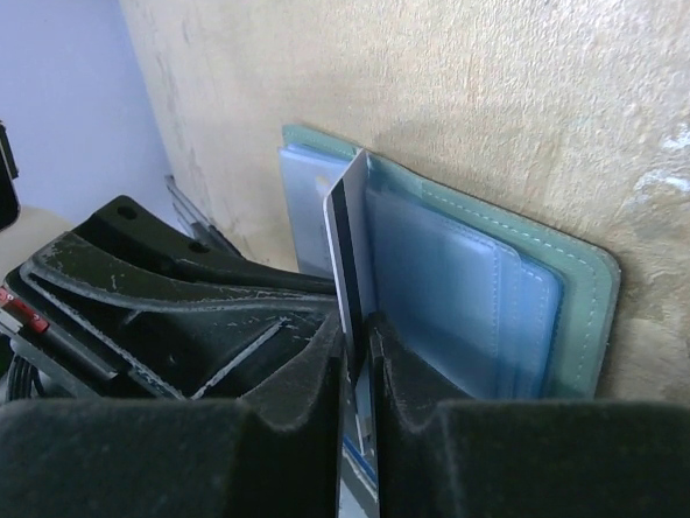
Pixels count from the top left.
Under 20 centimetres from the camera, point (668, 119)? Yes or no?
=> Yes
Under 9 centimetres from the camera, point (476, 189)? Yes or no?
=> No
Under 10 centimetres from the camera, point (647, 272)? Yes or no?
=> Yes
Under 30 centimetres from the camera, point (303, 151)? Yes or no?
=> Yes
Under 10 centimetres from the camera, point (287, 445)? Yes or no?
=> Yes
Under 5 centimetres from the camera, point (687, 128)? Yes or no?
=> No
